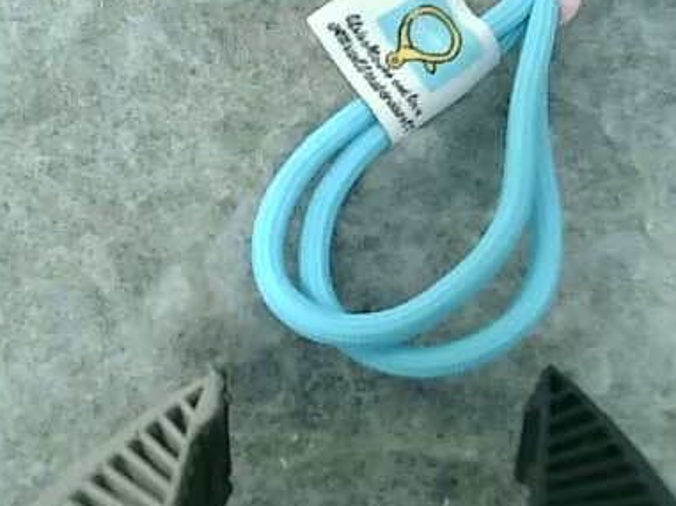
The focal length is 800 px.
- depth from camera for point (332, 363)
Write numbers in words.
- sixteen centimetres
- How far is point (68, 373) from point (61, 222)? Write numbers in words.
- three centimetres
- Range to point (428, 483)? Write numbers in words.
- fifteen centimetres
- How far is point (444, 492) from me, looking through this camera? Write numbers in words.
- fifteen centimetres
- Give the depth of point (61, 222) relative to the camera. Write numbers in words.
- seventeen centimetres
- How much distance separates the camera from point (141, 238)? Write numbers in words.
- sixteen centimetres
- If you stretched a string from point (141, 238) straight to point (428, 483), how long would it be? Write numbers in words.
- eight centimetres
